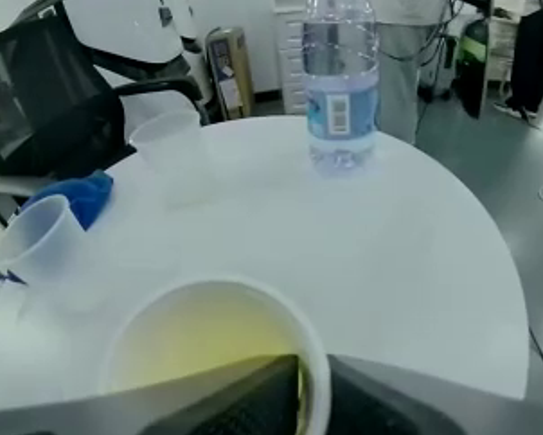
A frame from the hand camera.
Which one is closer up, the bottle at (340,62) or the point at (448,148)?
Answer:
The bottle at (340,62).
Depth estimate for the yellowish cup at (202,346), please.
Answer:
~11.9 centimeters.
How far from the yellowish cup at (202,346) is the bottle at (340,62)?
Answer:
~21.7 centimeters.
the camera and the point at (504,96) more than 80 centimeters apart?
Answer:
Yep.
